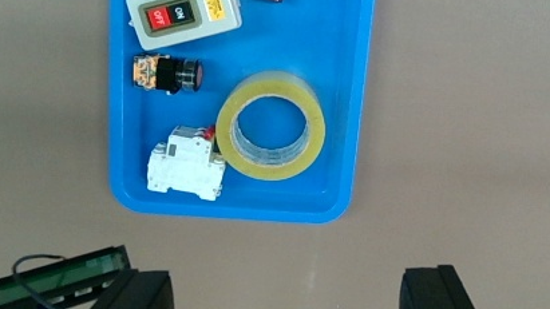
(1) Which object is physically narrower, the blue tray located at (311, 35) or the tape located at (260, 162)?
Solution: The tape.
(2) With respect to the blue tray located at (311, 35), what is the relative position of the tape located at (260, 162) along the camera's left/right, up/down and forward/back axes? No need to be exact.
Solution: Left by 2 inches; down by 5 inches; back by 0 inches.
